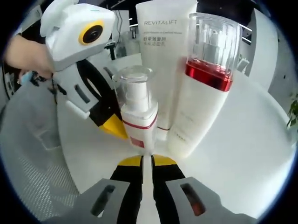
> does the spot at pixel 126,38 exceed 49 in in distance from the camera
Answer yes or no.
Yes.
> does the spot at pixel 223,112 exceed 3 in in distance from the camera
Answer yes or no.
Yes.
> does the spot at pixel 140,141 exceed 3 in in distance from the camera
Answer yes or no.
Yes.
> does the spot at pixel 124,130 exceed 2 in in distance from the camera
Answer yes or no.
Yes.
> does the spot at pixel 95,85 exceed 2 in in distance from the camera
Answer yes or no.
Yes.
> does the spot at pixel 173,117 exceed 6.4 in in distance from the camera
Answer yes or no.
No.
